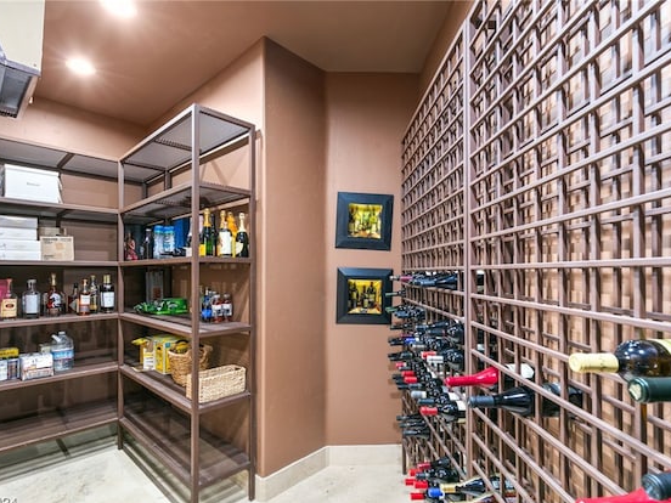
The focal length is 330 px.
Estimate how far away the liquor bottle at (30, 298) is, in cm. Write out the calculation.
Endpoints: (31, 278), (31, 317)
True span ≈ 24.9 cm
Apparent span = 317 − 278 = 39 px
Depth = focal length × true span ÷ apparent span = 330 × 24.9 ÷ 39 = 210.7 cm
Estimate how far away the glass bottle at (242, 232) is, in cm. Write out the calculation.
Endpoints: (242, 212), (242, 257)
True span ≈ 26.4 cm
Apparent span = 257 − 212 = 45 px
Depth = focal length × true span ÷ apparent span = 330 × 26.4 ÷ 45 = 193.6 cm
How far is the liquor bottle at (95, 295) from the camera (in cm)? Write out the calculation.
Endpoints: (93, 274), (95, 312)
True span ≈ 28.1 cm
Apparent span = √((95 − 93)² + (312 − 274)²) = 38 px
Depth = focal length × true span ÷ apparent span = 330 × 28.1 ÷ 38 = 244.0 cm
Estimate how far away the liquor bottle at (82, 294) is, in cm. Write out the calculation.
Endpoints: (84, 279), (82, 315)
True span ≈ 25.2 cm
Apparent span = √((84 − 82)² + (315 − 279)²) = 36 px
Depth = focal length × true span ÷ apparent span = 330 × 25.2 ÷ 36 = 231.0 cm
